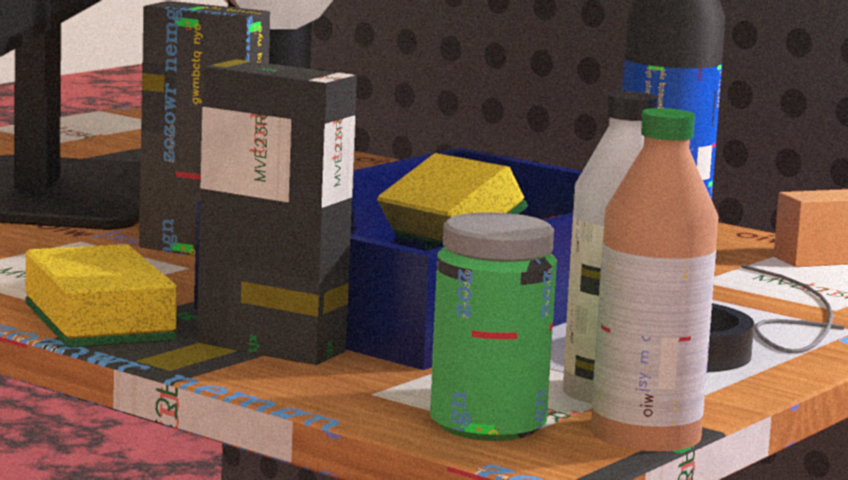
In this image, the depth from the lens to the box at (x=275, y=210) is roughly 1.44 meters.
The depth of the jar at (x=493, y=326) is 1.30 meters.
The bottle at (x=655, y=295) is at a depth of 1.29 meters.
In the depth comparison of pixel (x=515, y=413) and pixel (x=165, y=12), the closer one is pixel (x=515, y=413).
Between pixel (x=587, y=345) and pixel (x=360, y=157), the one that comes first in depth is pixel (x=587, y=345).
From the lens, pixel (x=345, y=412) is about 1.36 meters away.
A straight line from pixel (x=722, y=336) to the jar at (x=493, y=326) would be 0.23 meters long.
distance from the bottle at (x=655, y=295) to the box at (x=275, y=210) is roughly 0.27 meters
